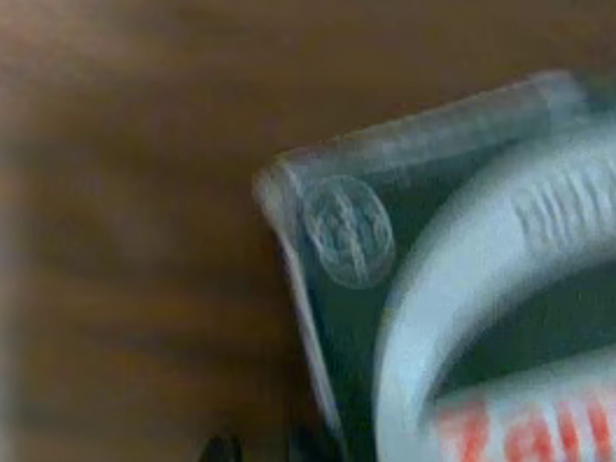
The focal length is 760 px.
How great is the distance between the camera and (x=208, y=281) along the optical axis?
0.096m

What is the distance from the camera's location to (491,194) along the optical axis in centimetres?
7.4

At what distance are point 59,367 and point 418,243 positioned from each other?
0.051 m

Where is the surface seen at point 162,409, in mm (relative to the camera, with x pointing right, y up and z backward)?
(-19, -23, -97)

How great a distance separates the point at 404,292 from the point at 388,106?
0.031 meters

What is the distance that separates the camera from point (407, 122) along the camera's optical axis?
0.097 meters

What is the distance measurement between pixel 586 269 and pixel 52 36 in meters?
0.067

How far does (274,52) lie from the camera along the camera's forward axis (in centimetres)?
9.5

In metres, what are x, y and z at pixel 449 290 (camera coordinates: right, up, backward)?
(0.013, -0.006, -0.074)

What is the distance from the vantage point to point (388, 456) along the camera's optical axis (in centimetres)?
7.3

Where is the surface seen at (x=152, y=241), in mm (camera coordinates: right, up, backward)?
(-20, -1, -95)

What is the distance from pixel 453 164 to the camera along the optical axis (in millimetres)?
76

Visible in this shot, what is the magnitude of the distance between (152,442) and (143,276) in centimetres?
2.2

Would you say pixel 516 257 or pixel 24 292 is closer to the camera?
pixel 516 257

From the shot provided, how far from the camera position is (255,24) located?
0.094m

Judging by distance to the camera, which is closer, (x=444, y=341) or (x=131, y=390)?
(x=444, y=341)

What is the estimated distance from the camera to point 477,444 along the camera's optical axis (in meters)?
0.072

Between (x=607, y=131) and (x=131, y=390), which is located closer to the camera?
(x=607, y=131)

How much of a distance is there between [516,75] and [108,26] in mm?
52

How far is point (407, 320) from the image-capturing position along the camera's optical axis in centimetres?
7.4
